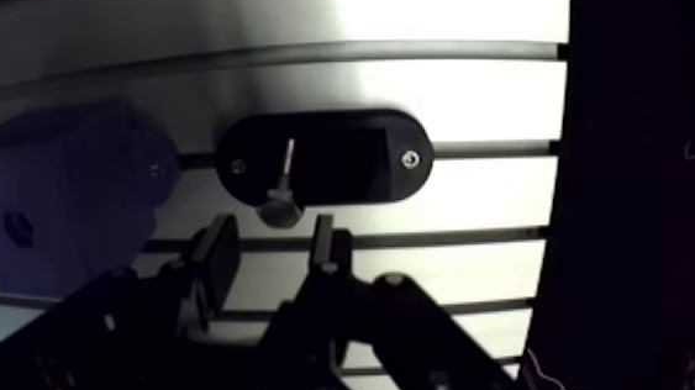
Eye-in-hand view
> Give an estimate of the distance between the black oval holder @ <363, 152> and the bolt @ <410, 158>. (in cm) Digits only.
2.2
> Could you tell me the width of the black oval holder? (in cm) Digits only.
4.3
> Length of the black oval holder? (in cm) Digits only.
10.4
